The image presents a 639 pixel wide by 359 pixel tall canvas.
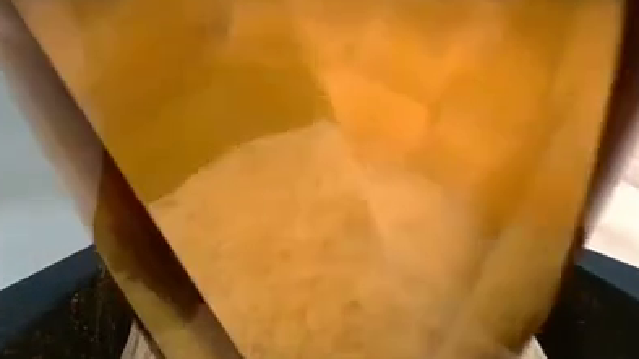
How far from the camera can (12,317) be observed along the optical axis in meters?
0.066

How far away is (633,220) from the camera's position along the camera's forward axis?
0.223m

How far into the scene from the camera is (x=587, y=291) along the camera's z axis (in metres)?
0.087

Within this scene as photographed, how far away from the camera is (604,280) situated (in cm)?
8.5

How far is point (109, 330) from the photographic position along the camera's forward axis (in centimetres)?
8.9

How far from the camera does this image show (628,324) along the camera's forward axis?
80 mm

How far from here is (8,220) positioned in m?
0.226

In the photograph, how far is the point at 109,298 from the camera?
89mm
